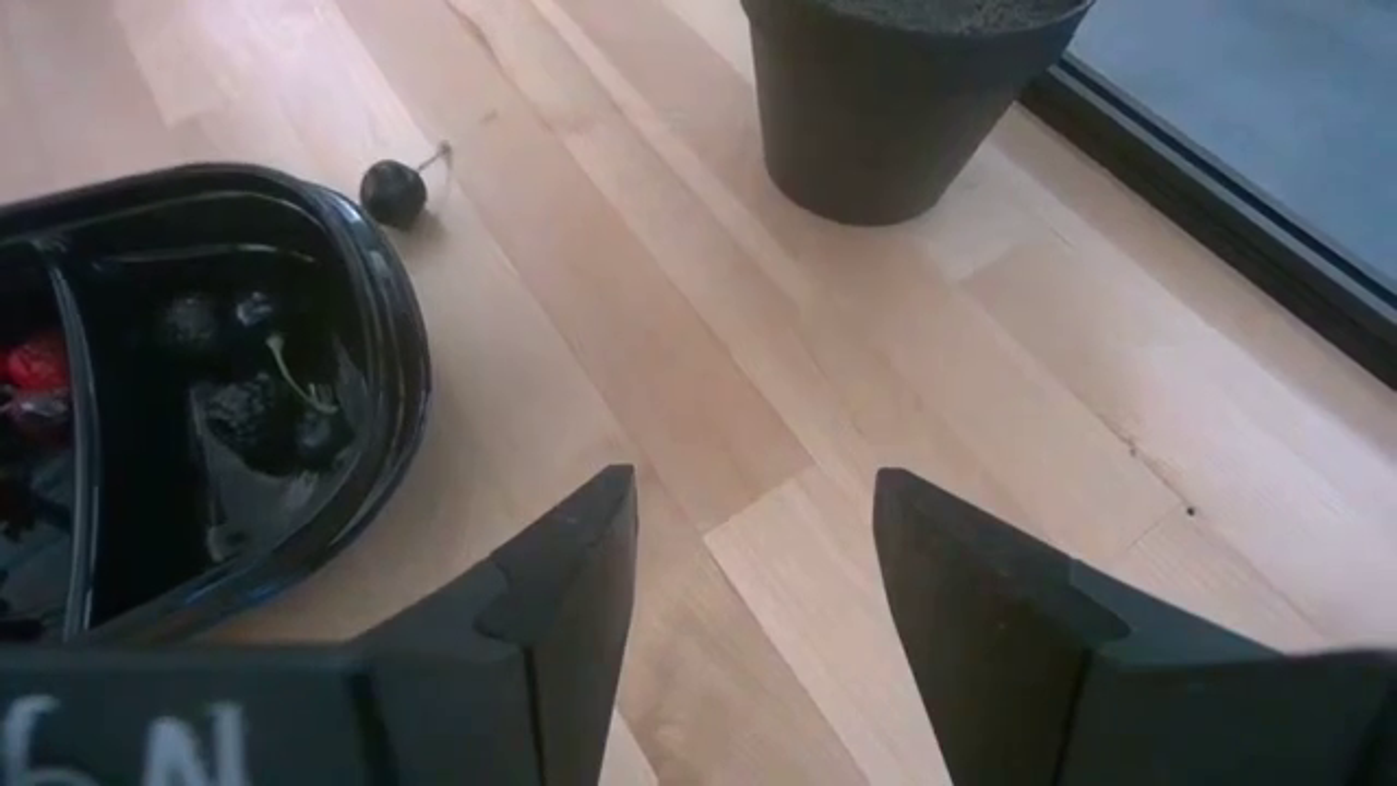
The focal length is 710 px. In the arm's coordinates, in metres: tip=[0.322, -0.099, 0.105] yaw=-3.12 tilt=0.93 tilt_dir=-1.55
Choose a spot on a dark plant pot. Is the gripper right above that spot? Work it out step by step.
Dark plant pot: pixel (889, 86)
Where the gripper would land: (739, 671)
Offset right in the picture ≈ 0.048 m
Offset up in the picture ≈ 0.156 m
Picture right, in the arm's axes = (cos(yaw), sin(yaw)) = (cos(-3.12), sin(-3.12)) = (-1.000, -0.022)
Picture up, in the arm's axes = (-sin(yaw), cos(yaw)) = (0.022, -1.000)
Move = offset right × picture right + offset up × picture up = 0.048 × (-1.000, -0.022) + 0.156 × (0.022, -1.000) = (-0.045, -0.157) m
Goal = tip + move = (0.322, -0.099) + (-0.045, -0.157) = (0.277, -0.256) m
Length of the move = √((-0.045)² + (-0.157)²) = 0.163 m
Lined up (within 0.02 m)? 0.163 ≥ 0.02, so no
